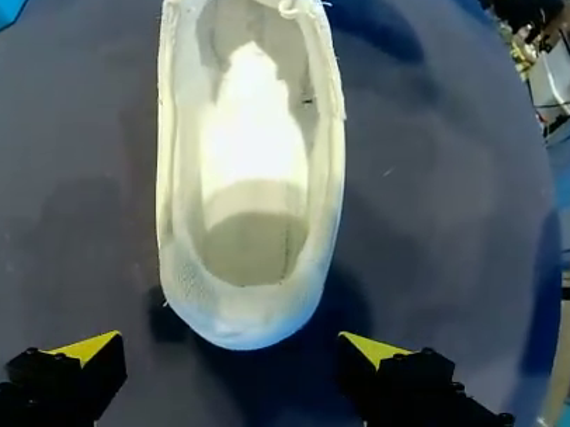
<question>Depth of point column 135, row 408 from the viewer in centimetres? Just the number.</question>
<answer>15.7</answer>
<question>Tell me the distance from the viewpoint to point column 267, row 415. Answer in centimetres. Just the number.</question>
<answer>16.7</answer>
<question>distance from camera to point column 444, row 295 in centimetres? Just the number.</question>
<answer>19.5</answer>
<question>Which is further off, point column 23, row 332 or point column 35, row 61?</question>
<answer>point column 35, row 61</answer>
<question>how far away is point column 120, row 83 from the camera in this shot
Answer in centimetres. Just the number.</question>
<answer>19.8</answer>
<question>30 centimetres: is point column 65, row 138 farther than that from the camera? Yes or no?</question>
<answer>No.</answer>
